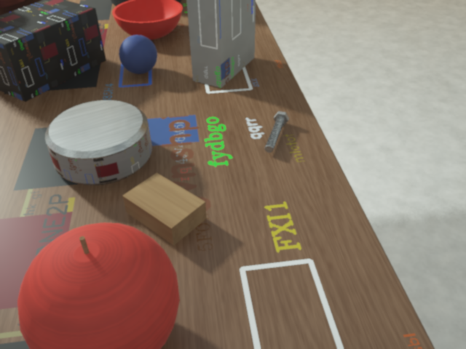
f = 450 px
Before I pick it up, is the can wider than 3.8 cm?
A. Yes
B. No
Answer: A. Yes
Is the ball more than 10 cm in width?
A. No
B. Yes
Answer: A. No
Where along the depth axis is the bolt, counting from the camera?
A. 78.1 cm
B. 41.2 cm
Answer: B. 41.2 cm
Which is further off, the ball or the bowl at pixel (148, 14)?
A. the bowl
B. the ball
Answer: A. the bowl
